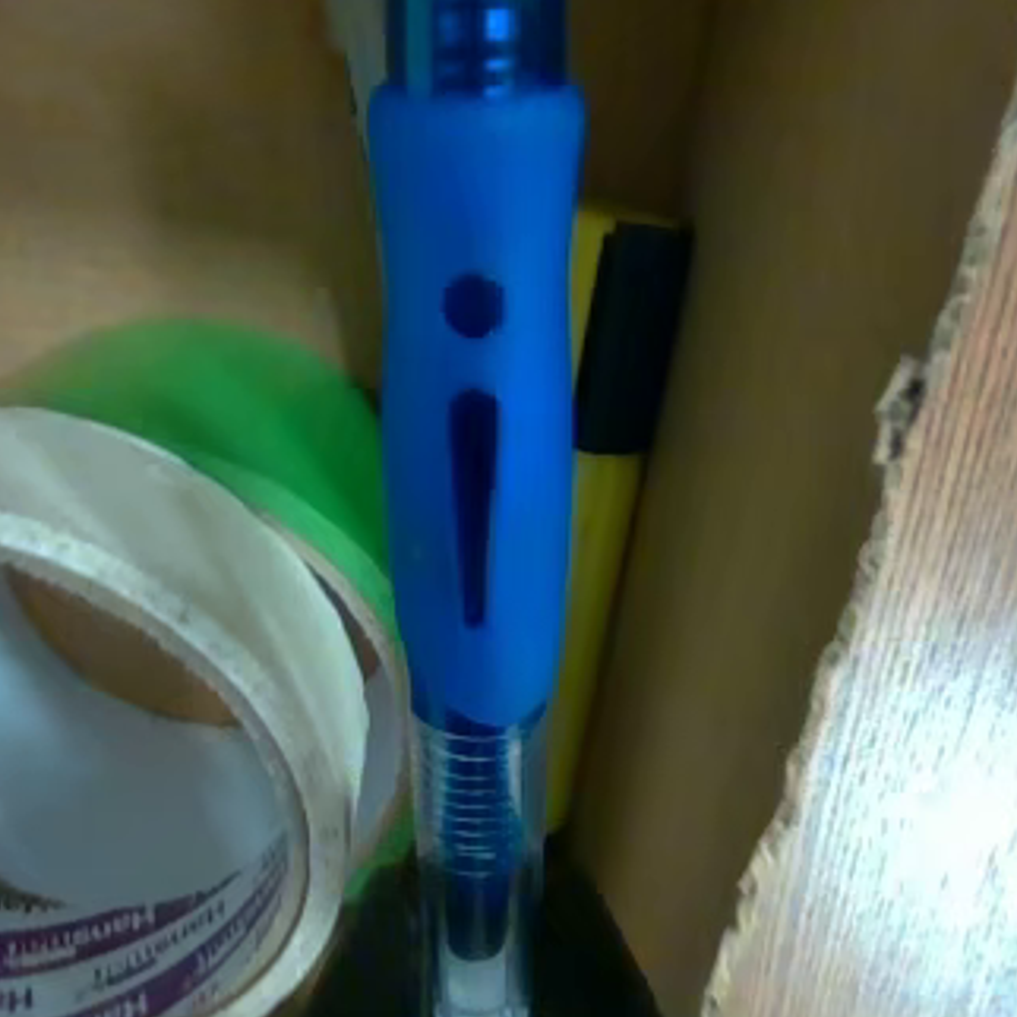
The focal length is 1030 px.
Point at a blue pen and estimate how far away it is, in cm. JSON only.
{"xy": [478, 124], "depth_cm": 6.0}
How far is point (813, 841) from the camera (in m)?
0.223
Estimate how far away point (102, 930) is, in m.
0.156
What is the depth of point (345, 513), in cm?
13.4
